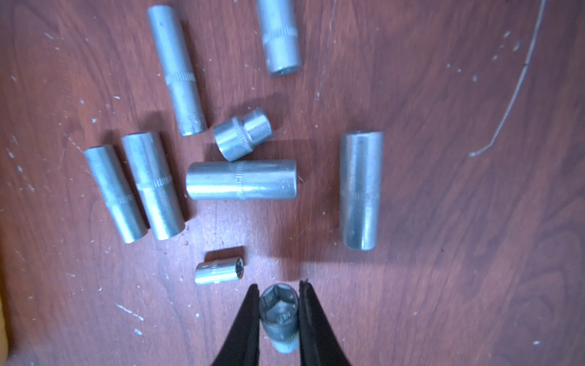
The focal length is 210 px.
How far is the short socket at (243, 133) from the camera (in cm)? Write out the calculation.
Actual size: about 2.2 cm
Edges: (218, 147), (268, 120)
Apparent size = sqrt((268 - 218)^2 + (147 - 120)^2) = 57 px
Depth = focal length * actual size / apparent size = 210 * 2.2 / 57 = 8.1 cm
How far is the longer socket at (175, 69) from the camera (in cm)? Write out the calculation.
Actual size: about 1.1 cm
Edges: (163, 73), (191, 65)
Apparent size = sqrt((191 - 163)^2 + (73 - 65)^2) = 29 px
Depth = focal length * actual size / apparent size = 210 * 1.1 / 29 = 8.0 cm
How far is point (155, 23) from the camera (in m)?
0.078
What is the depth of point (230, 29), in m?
0.085
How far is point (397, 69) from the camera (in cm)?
8.3
